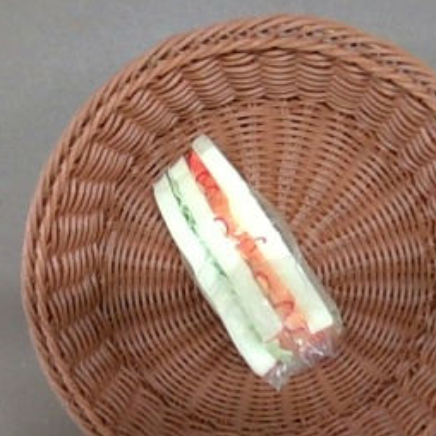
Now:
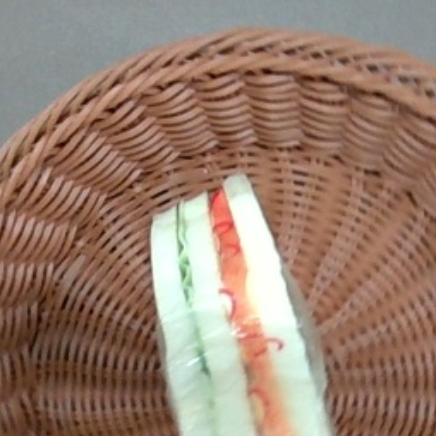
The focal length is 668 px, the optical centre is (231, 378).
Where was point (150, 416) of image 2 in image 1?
[198, 326]
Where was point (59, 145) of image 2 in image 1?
[76, 161]
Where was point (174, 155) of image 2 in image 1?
[151, 138]
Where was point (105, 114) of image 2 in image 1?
[99, 129]
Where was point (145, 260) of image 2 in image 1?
[157, 217]
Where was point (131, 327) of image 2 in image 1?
[164, 268]
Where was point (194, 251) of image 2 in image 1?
[189, 199]
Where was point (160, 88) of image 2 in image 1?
[128, 98]
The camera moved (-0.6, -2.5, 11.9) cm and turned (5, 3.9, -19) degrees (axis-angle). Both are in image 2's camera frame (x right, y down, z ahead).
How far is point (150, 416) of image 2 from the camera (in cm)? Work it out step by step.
Match in image 1: (198, 326)
Lens distortion: small
Without the rotation = (198, 326) rotated by (-5, -3.9, 19) degrees = (162, 368)
Shift in y = 368 - 416 = -48 px
Pixels from centre = 368 - 378 = -10 px
Depth = (focal length * move down - pixels from centre * move ahead) / shift = (668 * (-2.5) - (-10) * 11.9) / (-48) = (-1670 - (-119)) / (-48) = -1551 / (-48) = 32.3 cm
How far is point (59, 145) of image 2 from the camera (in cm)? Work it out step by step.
Match in image 1: (76, 161)
Lens distortion: small
Without the rotation = (76, 161) rotated by (-5, -3.9, 19) degrees = (102, 175)
Shift in x = 102 - 59 = 43 px
Pixels from centre = 102 - 231 = -129 px
Depth = (focal length * move right - pixels from centre * move ahead) / shift = (668 * (-0.6) - (-129) * 11.9) / 43 = (-400.8 - (-1535.1)) / 43 = 1134.3 / 43 = 26.4 cm
